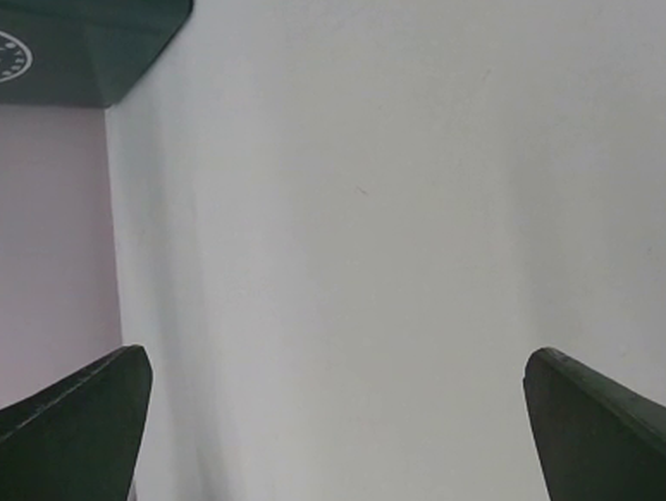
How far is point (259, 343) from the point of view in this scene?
0.554 m

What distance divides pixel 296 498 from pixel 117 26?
46.1 cm

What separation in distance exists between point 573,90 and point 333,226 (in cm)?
20.1

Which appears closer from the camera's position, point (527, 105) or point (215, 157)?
point (527, 105)

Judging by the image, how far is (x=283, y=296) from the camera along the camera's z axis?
0.522m

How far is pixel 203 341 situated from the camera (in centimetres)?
64.5

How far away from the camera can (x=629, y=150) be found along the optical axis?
0.948ft

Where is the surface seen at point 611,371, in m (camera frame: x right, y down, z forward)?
(0.124, 0.054, 0.294)

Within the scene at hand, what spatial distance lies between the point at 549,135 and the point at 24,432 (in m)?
0.283

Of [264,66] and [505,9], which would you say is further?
[264,66]

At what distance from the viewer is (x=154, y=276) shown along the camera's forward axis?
0.753 m

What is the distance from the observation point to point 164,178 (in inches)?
28.55

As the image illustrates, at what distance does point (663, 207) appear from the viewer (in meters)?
0.276

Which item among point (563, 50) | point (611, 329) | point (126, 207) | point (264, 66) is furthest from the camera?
point (126, 207)

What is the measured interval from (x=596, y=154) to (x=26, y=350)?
0.733 meters

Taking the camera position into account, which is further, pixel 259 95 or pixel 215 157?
pixel 215 157

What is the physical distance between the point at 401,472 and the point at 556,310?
15.6 centimetres

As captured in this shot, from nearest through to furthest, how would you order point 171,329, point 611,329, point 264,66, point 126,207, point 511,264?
1. point 611,329
2. point 511,264
3. point 264,66
4. point 171,329
5. point 126,207

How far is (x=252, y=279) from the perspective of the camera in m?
0.565

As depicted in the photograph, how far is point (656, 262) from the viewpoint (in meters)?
0.278

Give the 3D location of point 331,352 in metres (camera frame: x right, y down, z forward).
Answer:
(-0.001, 0.072, 0.471)

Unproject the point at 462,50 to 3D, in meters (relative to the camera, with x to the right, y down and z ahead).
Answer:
(0.070, -0.108, 0.370)

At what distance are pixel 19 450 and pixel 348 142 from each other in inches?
14.93
